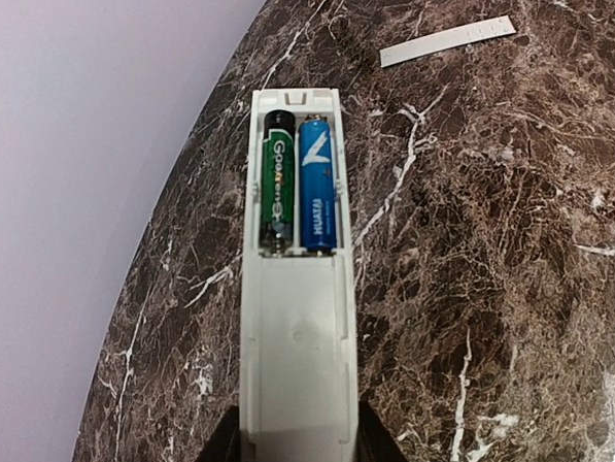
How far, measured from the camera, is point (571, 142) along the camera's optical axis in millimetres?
216

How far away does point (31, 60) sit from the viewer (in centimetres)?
34.1

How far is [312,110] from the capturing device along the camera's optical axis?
11.1 cm

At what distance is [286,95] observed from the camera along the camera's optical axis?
0.11m

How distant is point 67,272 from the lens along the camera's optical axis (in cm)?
44.0

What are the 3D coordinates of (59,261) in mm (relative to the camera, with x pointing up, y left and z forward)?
(-45, 363, 428)

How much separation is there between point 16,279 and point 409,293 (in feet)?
1.65

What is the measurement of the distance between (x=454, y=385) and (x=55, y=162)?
0.53m

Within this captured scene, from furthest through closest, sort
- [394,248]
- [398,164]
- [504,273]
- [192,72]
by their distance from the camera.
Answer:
[192,72]
[398,164]
[394,248]
[504,273]

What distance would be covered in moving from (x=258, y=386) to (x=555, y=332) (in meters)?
0.21

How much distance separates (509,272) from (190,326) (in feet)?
1.05

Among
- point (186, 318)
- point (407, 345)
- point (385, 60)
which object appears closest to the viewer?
point (407, 345)

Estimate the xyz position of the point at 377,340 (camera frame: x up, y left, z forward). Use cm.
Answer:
(-8.2, -5.3, 25.3)

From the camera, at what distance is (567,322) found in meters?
0.18

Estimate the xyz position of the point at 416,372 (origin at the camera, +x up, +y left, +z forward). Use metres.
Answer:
(-0.099, -0.078, 0.228)

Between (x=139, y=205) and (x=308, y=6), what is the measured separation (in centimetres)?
41.9

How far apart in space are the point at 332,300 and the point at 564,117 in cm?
26.7

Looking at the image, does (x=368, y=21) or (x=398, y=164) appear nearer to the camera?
(x=398, y=164)

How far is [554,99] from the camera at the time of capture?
233mm

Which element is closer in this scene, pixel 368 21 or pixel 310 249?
pixel 310 249

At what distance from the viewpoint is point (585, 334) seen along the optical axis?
0.17 meters

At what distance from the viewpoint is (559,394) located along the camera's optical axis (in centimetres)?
16.8

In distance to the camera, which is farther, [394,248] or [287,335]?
[394,248]
